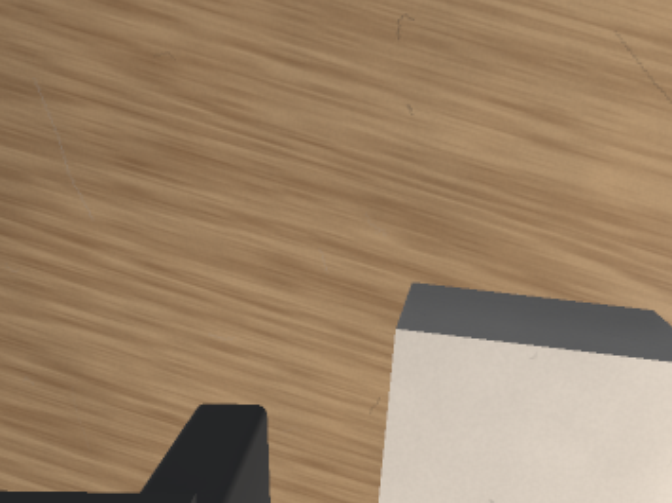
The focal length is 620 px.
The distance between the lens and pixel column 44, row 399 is 6.4 inches.
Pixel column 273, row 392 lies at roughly 5.9 inches from the camera.
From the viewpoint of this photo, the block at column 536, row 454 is 4.1 inches away.
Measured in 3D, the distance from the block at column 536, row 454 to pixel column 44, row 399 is 4.8 inches.
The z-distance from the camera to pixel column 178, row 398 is 6.1 inches.
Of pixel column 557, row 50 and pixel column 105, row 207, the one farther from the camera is pixel column 105, row 207.
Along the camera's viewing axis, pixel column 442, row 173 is 5.3 inches out.
